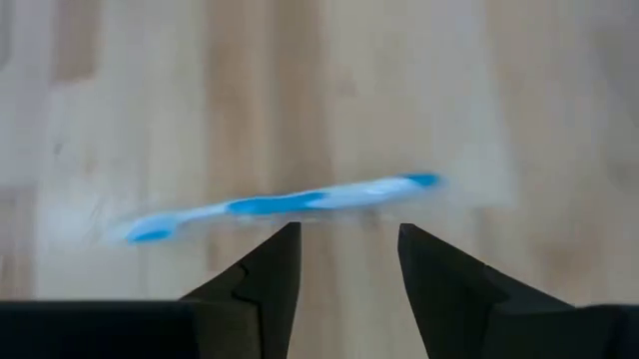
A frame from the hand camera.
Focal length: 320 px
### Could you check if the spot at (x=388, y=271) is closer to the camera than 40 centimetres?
Yes.

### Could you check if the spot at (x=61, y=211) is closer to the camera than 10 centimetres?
No.

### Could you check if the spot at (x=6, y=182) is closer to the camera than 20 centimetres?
No.

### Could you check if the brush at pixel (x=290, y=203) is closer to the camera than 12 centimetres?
No.

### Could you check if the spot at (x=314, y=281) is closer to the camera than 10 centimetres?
No.

